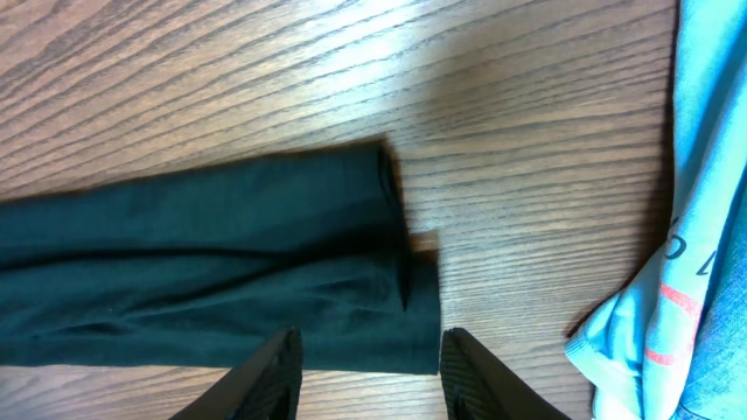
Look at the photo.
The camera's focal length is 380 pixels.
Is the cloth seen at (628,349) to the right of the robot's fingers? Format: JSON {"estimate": true}
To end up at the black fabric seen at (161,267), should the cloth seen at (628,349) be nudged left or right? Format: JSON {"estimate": "left"}
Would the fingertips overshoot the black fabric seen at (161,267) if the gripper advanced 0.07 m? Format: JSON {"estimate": false}
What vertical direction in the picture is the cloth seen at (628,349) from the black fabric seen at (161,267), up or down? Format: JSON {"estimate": "down"}
